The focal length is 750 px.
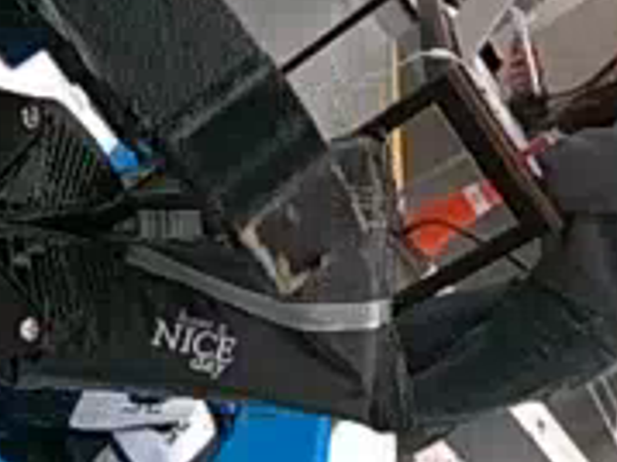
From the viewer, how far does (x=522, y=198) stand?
4.137ft

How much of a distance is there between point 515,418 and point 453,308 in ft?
8.68

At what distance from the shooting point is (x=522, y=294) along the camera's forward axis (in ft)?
4.98

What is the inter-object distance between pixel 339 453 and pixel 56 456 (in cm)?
35.8

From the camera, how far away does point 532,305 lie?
4.898 feet

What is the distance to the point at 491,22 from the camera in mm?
1295

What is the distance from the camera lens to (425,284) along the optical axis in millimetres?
1398

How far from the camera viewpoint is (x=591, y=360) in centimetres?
145.6

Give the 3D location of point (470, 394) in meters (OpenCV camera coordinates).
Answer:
(0.345, 0.347, 1.572)

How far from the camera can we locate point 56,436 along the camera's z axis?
35.0 cm

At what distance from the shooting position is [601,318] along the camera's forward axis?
141.6cm

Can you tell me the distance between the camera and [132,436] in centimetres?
36.3

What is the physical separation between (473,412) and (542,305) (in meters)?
0.29

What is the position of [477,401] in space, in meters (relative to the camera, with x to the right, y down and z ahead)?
(0.360, 0.362, 1.575)

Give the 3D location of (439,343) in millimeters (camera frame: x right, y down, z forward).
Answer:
(297, 252, 1678)

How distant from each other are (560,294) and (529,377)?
0.617 feet
